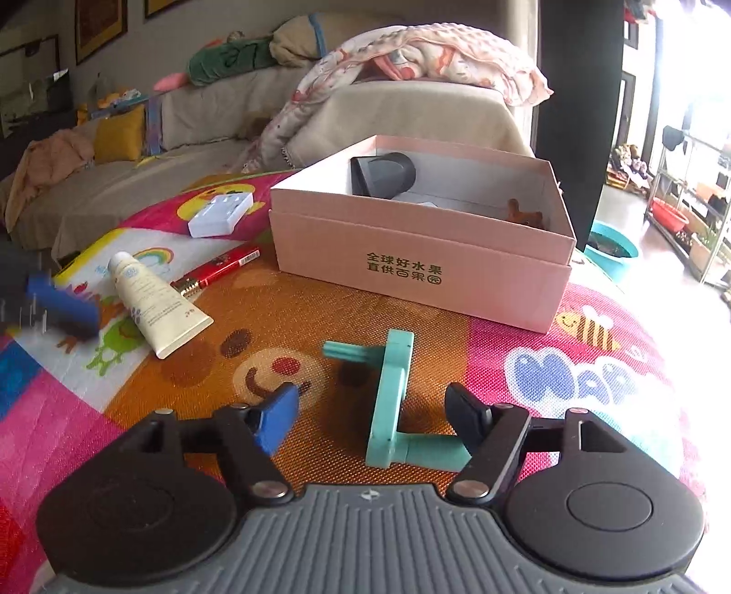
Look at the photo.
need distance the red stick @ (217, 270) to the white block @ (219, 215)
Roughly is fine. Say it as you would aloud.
ten centimetres
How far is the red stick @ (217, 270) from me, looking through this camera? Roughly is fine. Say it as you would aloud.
twenty-five centimetres
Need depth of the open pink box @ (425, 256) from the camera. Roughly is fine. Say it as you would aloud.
twenty centimetres
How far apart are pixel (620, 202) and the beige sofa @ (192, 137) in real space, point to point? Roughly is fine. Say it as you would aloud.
two hundred eighty-eight centimetres
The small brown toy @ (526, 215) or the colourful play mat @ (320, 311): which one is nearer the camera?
the colourful play mat
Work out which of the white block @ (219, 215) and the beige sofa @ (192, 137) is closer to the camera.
the white block
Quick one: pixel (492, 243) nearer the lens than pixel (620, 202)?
yes
